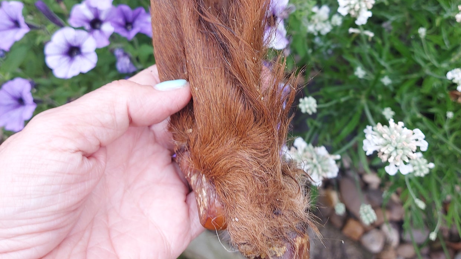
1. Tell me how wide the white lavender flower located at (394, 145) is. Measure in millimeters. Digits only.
29
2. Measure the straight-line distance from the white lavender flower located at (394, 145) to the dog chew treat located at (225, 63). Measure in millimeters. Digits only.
91
